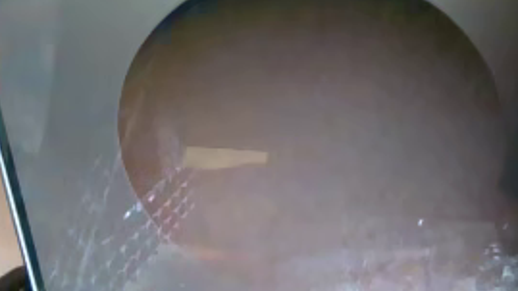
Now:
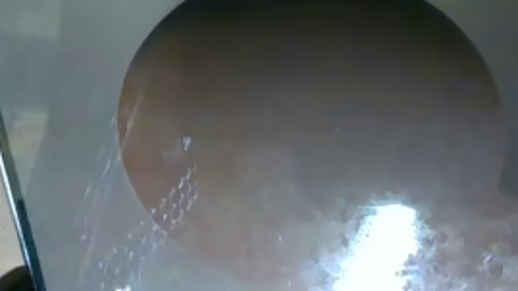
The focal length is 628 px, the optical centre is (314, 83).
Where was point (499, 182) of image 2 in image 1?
moved
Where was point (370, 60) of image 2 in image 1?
moved
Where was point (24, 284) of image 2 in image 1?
on the gripper
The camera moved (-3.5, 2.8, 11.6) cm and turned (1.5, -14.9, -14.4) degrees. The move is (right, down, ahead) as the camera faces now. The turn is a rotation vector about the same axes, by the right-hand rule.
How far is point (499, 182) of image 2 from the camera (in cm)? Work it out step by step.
Same point in image 1: it moved, so can't triangulate
Depth: about 8.4 cm
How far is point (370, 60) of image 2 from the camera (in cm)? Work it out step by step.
Same point in image 1: it moved, so can't triangulate
Depth: about 7.8 cm
